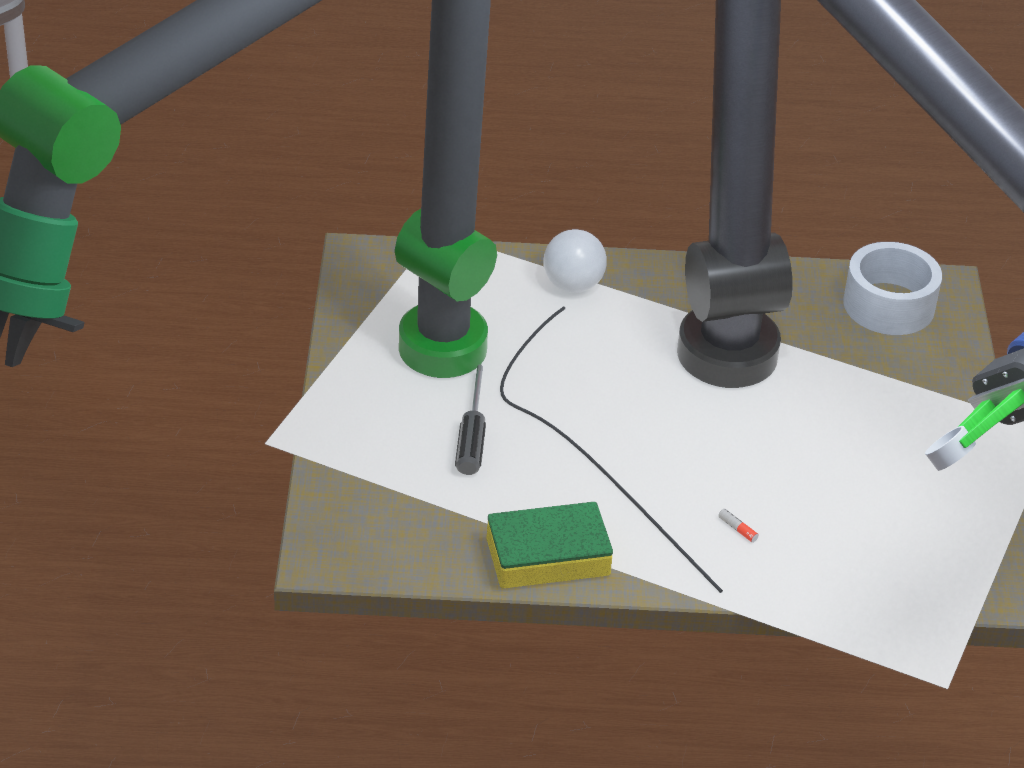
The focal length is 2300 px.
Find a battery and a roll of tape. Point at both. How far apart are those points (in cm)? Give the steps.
Battery: at (738, 525), depth ~ 217.6 cm
Roll of tape: at (891, 305), depth ~ 238.6 cm
Difference in the image plane ~ 28.0 cm
Depth difference = 238.6 - 217.6 = 21.0 cm
Distance = sqrt(difference in the image plane**2 + depth difference**2) = sqrt(28.0**2 + 21.0**2) = 35.0 cm
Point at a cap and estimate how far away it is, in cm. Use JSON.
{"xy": [948, 449], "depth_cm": 182.2}
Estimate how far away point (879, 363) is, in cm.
237.6
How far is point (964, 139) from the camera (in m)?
1.98
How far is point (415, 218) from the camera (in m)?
2.26
